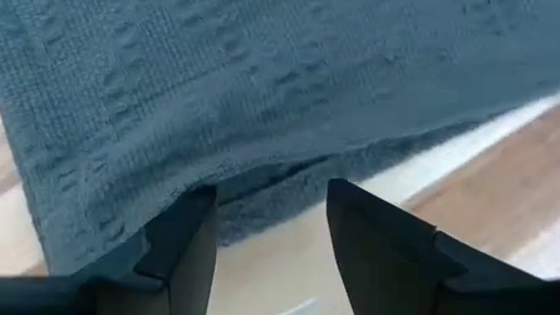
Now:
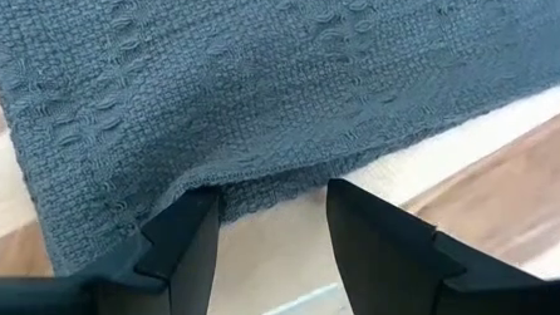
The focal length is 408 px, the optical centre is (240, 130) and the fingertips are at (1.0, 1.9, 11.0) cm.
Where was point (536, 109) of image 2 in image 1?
[470, 144]
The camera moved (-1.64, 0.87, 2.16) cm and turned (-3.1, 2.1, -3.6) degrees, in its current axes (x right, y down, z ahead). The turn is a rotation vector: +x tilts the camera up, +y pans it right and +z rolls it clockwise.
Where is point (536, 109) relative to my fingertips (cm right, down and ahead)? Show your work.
In image 1: (470, 144)
Lens distortion: small
Corrected for the turn = (470, 144) rotated by (3.1, -2.1, 3.6) degrees = (450, 136)
Shift in x = 450 − 536 = -86 px
Pixels from centre = 450 − 240 = 210 px
Depth = (focal length × move right − pixels from centre × move ahead) / shift = (408 × (-1.64) − 210 × 2.16) / (-86) = (-669.12 − 453.6) / (-86) = -1122.72 / (-86) = 13.1 cm
Right of the camera ≈ 9.7 cm
Down from the camera ≈ -0.7 cm
Offset = (right, down, depth) − fingertips = (9.7, -0.7, 13.1) − (1.0, 1.9, 11.0) = (8.7, -2.6, 2.1) cm
Between the fingers? no
